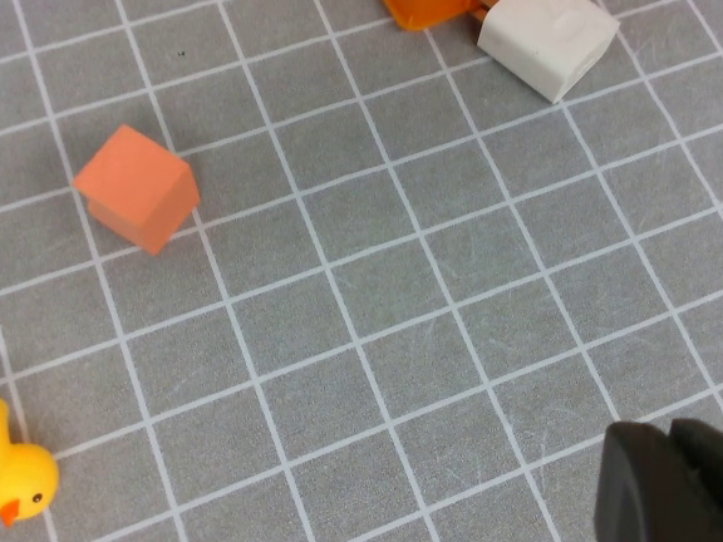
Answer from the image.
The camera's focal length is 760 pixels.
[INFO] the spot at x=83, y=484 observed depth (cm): 33.6
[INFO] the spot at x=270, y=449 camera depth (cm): 34.6
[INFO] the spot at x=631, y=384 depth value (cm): 36.5
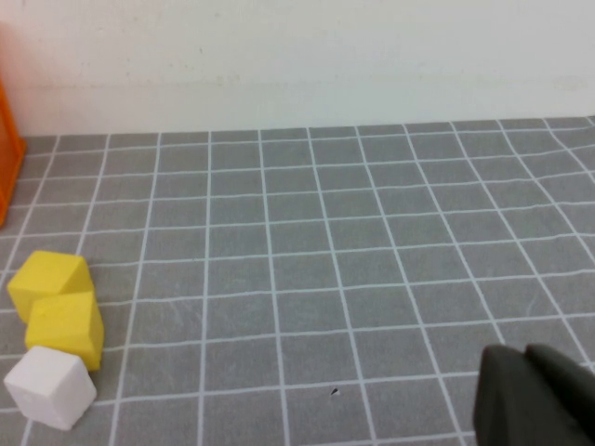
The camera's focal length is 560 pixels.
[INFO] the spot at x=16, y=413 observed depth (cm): 33.6
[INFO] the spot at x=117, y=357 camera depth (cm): 36.7
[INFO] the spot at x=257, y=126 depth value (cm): 58.9
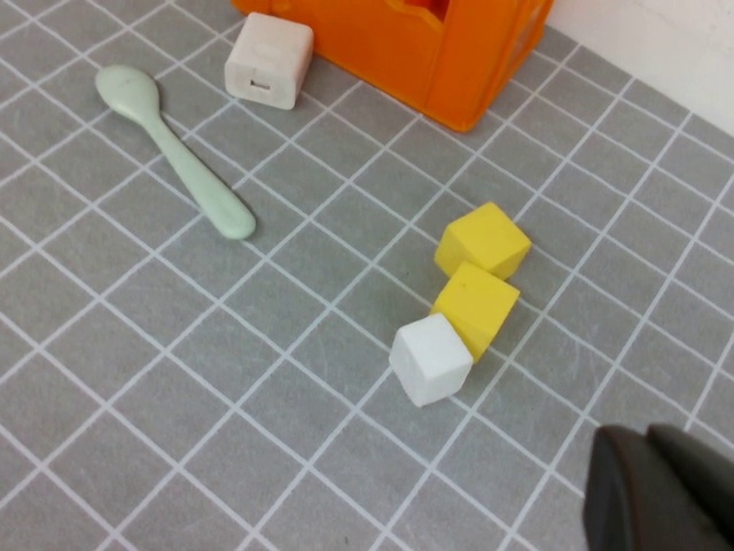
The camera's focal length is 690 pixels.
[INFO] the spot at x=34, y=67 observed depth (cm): 46.1
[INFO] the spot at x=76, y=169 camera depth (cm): 42.6
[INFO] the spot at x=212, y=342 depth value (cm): 38.1
